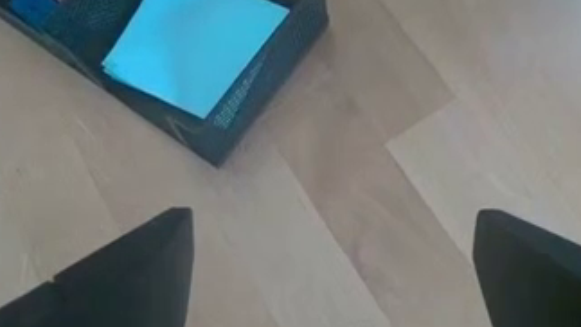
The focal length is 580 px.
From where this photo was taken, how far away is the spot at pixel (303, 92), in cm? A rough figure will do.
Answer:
Seen from the camera, the spot at pixel (303, 92) lies at a depth of 32cm.
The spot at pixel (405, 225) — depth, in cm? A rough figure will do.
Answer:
The z-distance from the camera to the spot at pixel (405, 225) is 29cm.
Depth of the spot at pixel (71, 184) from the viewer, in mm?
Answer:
From the lens, the spot at pixel (71, 184) is about 314mm away.
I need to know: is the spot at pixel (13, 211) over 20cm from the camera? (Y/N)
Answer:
Y
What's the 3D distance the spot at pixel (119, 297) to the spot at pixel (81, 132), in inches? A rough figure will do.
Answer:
The actual distance between the spot at pixel (119, 297) and the spot at pixel (81, 132) is close to 11in.
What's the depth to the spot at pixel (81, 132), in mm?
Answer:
The spot at pixel (81, 132) sits 323mm from the camera.
